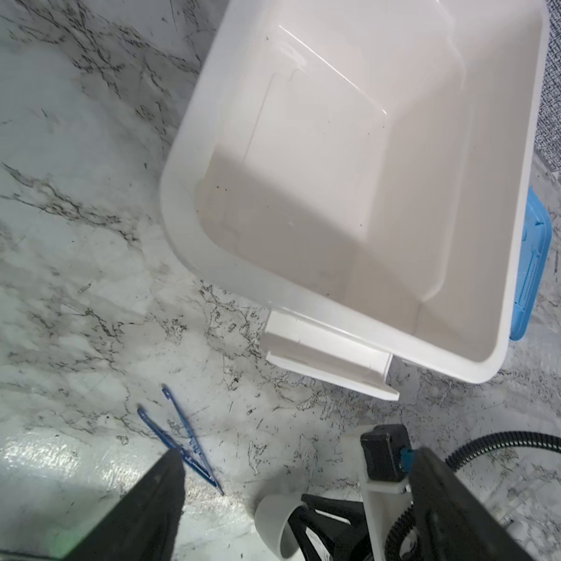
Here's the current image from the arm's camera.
Is the white tub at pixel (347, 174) right of the gripper or left of it? Tell me briefly.
From what I can see, right.
if the hand moves 80 centimeters straight ahead, does it still fall short of the white tub
Reply YES or NO.
NO
Up or down, going by the wrist camera, to point the end effector at the white tub? Answer in a sentence.
Shift up.
